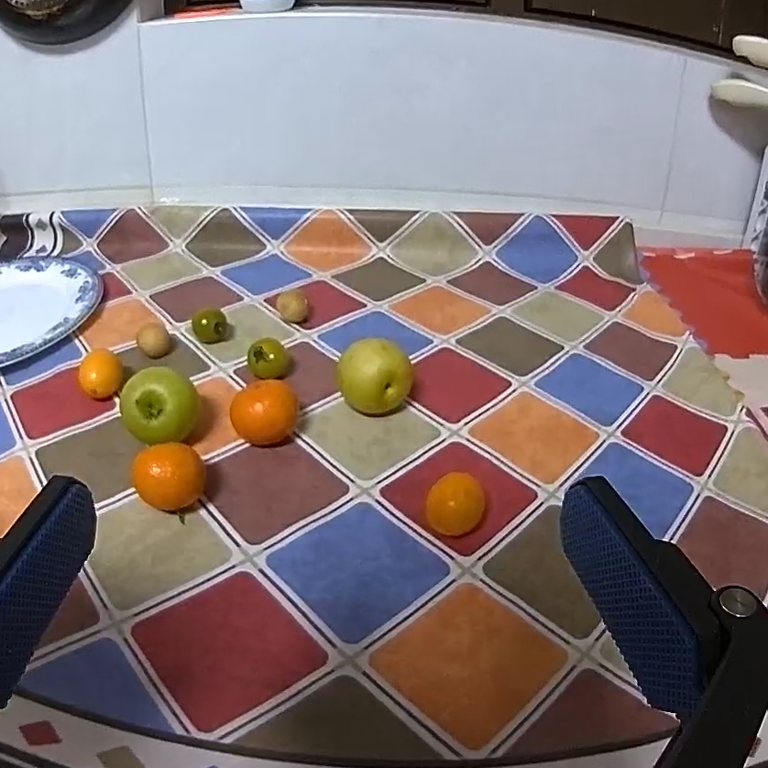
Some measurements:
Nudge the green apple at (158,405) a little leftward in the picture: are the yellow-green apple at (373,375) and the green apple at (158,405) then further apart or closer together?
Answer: further apart
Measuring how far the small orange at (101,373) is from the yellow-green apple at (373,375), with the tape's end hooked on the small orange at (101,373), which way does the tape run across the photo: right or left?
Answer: right
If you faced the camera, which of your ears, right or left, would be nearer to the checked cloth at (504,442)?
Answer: left
